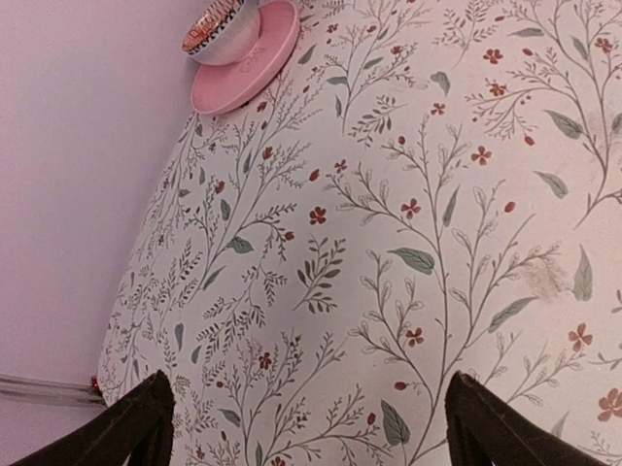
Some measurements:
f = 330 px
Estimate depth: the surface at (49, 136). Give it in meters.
About 0.353 m
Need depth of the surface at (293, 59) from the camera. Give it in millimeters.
About 363 mm
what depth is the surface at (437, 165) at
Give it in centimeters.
About 21.9 cm
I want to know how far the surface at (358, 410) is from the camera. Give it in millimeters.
About 200 mm
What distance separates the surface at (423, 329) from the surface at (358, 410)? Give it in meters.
About 0.071 m
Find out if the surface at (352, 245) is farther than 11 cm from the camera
Yes
